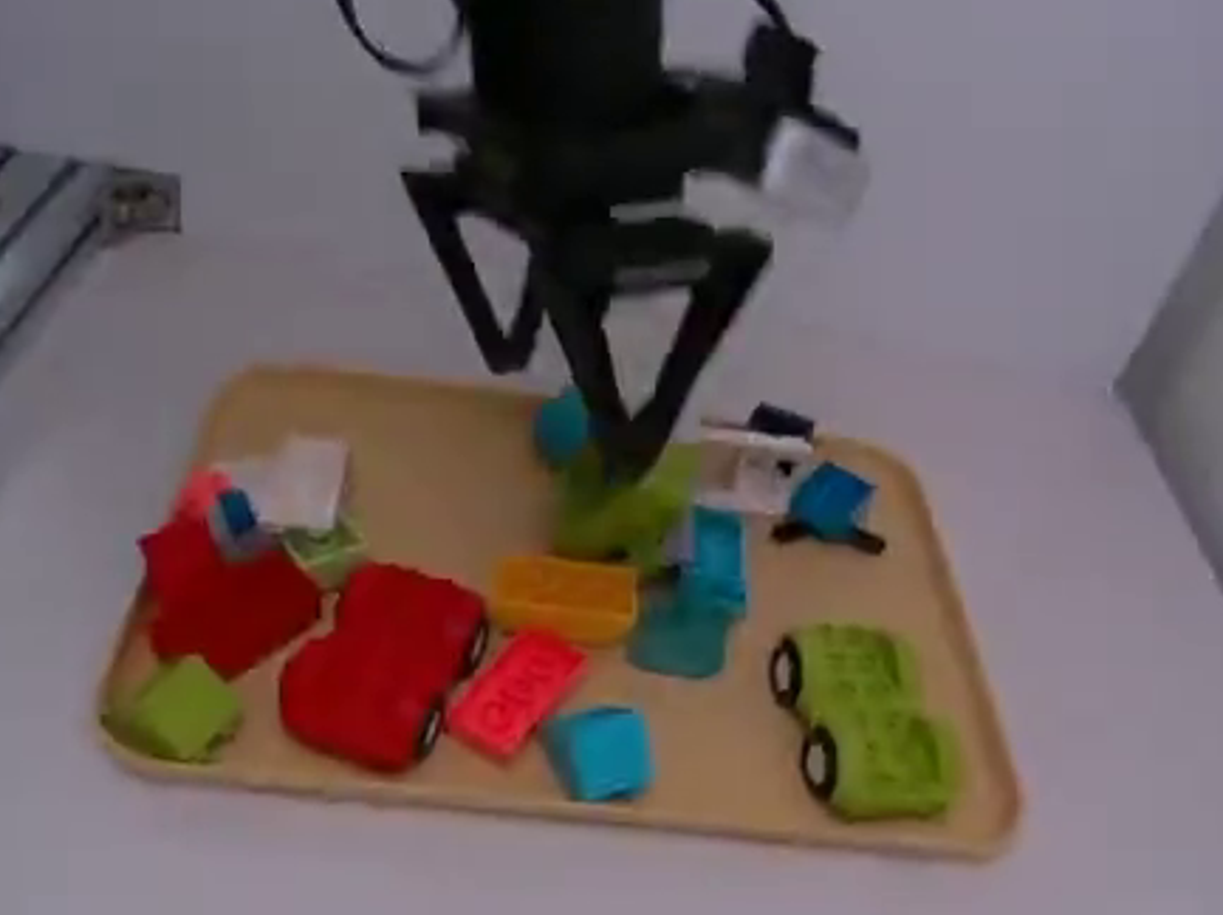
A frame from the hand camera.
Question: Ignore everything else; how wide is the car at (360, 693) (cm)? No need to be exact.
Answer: Maybe 6 cm.

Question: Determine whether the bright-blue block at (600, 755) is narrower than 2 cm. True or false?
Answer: false

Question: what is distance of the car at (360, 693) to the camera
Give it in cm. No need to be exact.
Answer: It's roughly 43 cm from the lens.

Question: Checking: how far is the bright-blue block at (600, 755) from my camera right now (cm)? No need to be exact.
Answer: Maybe 43 cm.

